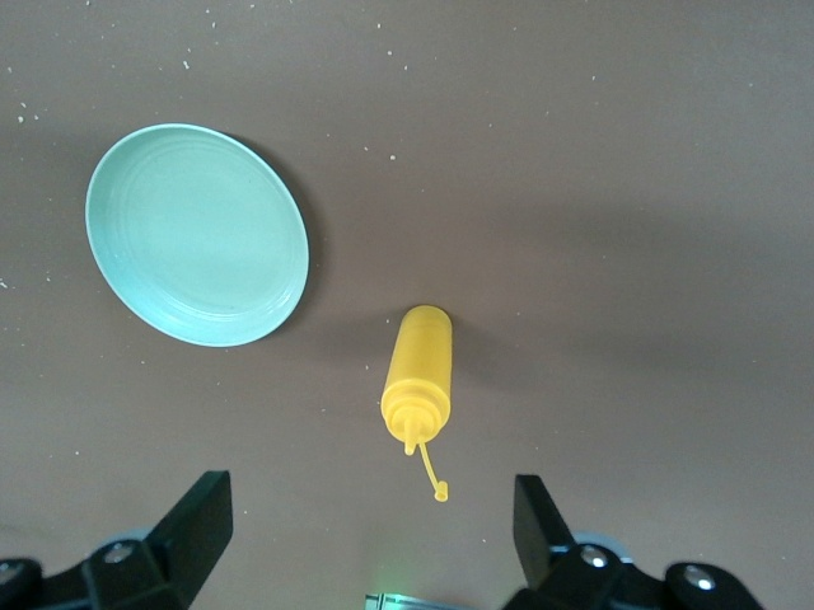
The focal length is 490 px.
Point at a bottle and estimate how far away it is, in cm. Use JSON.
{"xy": [419, 374], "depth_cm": 33.9}
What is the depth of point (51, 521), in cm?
62.8
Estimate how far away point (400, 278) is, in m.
0.448
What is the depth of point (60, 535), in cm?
63.8
